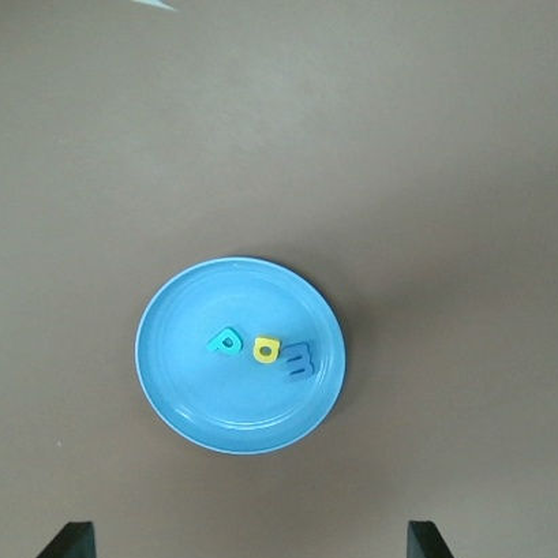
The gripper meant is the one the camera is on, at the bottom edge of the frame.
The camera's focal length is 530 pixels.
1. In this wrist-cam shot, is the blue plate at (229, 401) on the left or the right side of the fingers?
Easy: left.
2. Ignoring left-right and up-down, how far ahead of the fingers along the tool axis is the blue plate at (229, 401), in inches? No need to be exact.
Around 14 in forward.
